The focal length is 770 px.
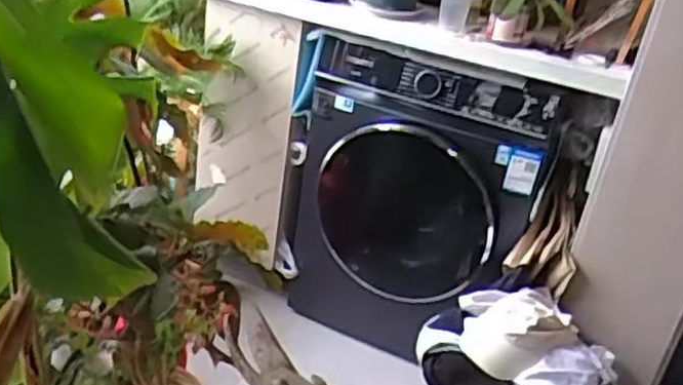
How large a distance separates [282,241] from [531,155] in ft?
2.464

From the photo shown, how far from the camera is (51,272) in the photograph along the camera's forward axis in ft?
1.010

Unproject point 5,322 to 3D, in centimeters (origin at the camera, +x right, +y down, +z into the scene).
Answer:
(-12.8, 5.0, 28.3)

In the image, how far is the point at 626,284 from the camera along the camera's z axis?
1.886 metres

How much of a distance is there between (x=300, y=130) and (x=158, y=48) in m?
0.629

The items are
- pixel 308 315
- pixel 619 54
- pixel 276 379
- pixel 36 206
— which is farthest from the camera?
pixel 308 315

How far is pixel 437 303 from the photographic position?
202.2cm

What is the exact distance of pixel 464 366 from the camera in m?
1.606

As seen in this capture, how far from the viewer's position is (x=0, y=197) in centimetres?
29.3

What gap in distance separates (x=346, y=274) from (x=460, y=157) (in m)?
0.447

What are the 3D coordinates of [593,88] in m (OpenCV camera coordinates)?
(0.534, -0.220, 1.678)

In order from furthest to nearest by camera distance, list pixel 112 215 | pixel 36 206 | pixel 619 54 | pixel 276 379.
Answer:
pixel 619 54, pixel 112 215, pixel 276 379, pixel 36 206

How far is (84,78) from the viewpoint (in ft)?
0.988

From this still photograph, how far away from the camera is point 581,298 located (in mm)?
1820

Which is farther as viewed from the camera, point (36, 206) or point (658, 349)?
point (658, 349)

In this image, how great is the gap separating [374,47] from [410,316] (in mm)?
730

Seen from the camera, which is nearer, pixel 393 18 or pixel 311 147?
pixel 393 18

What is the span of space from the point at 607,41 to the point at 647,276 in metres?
0.587

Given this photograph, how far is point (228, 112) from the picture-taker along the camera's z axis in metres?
2.033

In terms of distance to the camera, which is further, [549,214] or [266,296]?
[266,296]

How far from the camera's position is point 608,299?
73.75 inches

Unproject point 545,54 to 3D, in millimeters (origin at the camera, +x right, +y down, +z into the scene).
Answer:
(436, -296, 1694)

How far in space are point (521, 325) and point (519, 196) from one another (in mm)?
347
